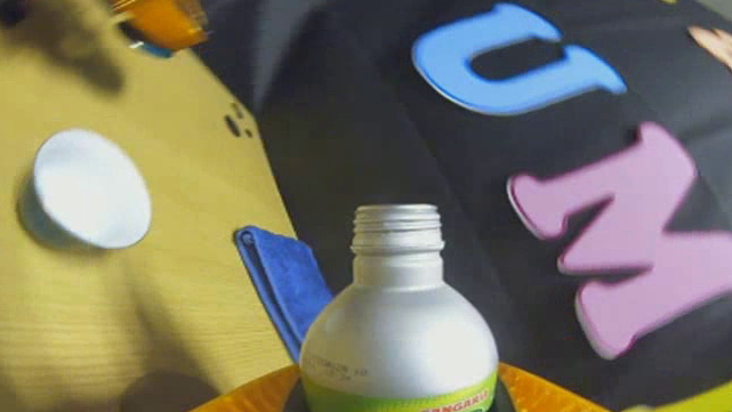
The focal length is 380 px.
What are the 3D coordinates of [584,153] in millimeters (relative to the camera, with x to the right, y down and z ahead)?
(300, -89, 436)

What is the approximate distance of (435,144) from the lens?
504 mm

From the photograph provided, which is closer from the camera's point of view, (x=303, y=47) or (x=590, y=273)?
(x=590, y=273)

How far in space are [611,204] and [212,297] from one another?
1.586 ft

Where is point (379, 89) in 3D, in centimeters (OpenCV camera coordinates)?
(1.8, -20.7, 54.1)

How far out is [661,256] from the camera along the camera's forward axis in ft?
1.21

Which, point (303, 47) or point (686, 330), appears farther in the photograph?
point (303, 47)

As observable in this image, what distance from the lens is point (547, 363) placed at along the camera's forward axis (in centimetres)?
38.8

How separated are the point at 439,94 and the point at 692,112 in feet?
1.46

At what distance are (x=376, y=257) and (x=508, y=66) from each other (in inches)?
19.89

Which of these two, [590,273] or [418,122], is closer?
[590,273]

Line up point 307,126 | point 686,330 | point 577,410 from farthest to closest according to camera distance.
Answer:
point 307,126
point 686,330
point 577,410

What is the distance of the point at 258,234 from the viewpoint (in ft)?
1.21

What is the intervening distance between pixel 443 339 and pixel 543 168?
0.44 m

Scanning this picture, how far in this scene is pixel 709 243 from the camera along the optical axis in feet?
1.13

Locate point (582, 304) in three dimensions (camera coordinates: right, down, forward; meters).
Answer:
(0.278, 0.141, 0.391)

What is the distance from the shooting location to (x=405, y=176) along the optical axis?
0.51 metres

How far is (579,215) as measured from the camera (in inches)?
16.50

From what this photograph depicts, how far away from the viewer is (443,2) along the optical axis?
49.5 centimetres

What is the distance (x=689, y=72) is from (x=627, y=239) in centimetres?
39.1

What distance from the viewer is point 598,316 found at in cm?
38.0

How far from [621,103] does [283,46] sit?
0.56 metres

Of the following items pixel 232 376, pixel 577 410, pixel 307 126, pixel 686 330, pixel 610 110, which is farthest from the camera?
pixel 307 126
